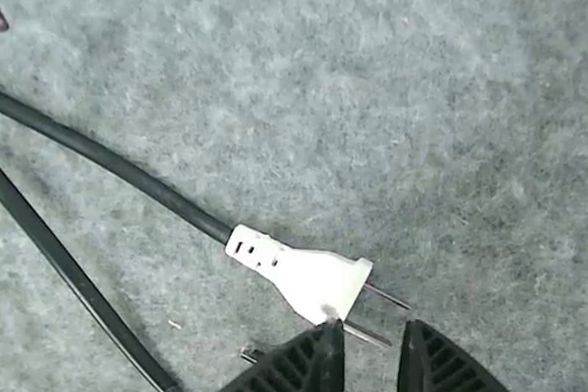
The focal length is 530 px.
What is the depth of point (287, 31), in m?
0.151
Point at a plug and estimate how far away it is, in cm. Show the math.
Position in the image: (320, 283)
Edge pixels: (304, 317), (326, 251)
Size in pixels = sqrt((326 - 304)^2 + (317 - 251)^2) = 70 px
Real size: about 1.9 cm
Depth = focal length * real size / size in pixels = 530 * 1.9 / 70 = 14.4 cm
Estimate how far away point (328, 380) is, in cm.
11.4
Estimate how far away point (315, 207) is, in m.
0.156
